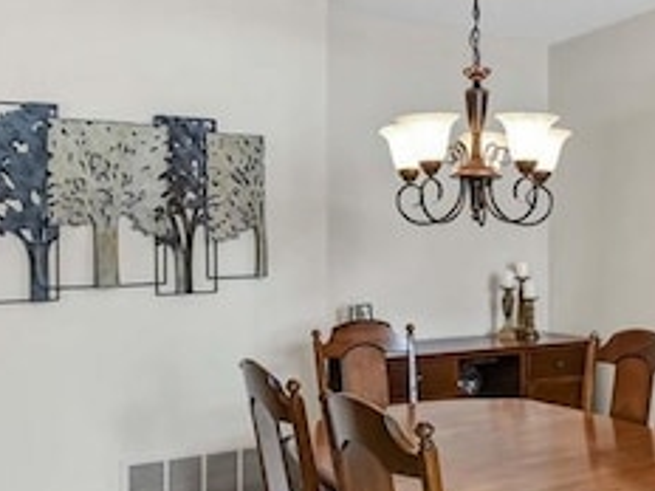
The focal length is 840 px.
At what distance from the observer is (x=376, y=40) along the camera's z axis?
4.41 metres

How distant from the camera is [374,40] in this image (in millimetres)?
4404

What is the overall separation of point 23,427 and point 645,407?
93.6 inches

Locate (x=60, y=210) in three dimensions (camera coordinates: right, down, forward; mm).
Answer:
(-1029, -133, 3502)

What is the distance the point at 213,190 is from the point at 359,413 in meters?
2.32

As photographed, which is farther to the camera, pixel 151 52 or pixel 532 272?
pixel 532 272

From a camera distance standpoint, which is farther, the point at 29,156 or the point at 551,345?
the point at 551,345

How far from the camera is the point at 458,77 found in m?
4.58

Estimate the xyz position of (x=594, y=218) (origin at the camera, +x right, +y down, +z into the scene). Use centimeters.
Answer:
(143, -14, 437)

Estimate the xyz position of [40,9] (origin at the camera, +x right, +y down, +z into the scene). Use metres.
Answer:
(-1.10, -0.92, 3.52)

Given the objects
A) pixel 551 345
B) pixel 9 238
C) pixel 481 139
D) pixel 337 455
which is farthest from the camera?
pixel 551 345

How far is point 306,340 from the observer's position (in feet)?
13.1

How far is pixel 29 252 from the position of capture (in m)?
3.47

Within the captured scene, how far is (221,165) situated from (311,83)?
60 cm

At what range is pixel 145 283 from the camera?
365 cm

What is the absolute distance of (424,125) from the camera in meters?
2.32

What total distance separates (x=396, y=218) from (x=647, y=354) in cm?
192

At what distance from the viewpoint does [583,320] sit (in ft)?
14.6

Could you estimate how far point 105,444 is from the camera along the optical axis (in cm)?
360

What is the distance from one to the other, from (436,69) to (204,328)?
1.89 metres

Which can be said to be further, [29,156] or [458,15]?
[458,15]

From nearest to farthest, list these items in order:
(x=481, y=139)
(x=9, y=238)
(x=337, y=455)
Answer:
(x=337, y=455) < (x=481, y=139) < (x=9, y=238)

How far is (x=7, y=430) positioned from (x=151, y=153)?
1.23m
